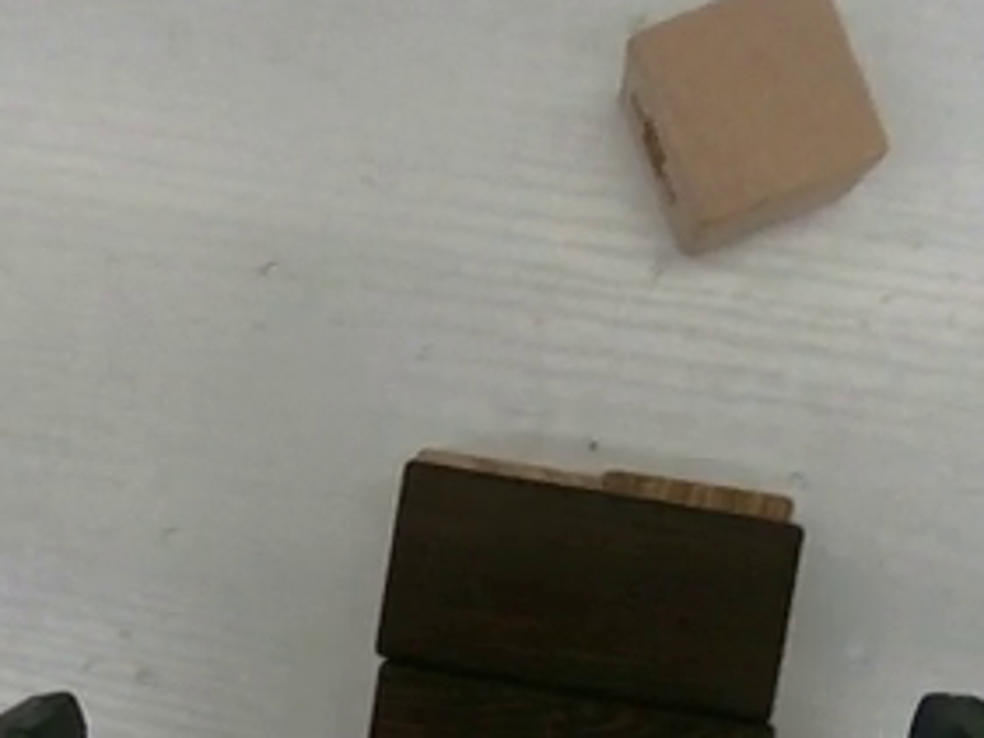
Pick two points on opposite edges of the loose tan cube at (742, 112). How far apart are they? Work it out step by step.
Physical span: about 3.2 cm
Endpoints: (648, 149), (861, 67)
Span in the image = sqrt((861 - 648)^2 + (149 - 67)^2) = 228 px
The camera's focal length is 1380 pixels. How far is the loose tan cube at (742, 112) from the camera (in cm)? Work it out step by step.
Distance from the camera = focal length * physical span / span in the image = 1380 * 3.2 / 228 = 19.4 cm
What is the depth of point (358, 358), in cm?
22.9
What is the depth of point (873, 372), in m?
0.23
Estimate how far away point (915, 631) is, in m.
0.23
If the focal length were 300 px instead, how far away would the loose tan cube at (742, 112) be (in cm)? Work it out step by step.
Distance from the camera = focal length * physical span / span in the image = 300 * 3.2 / 228 = 4.2 cm
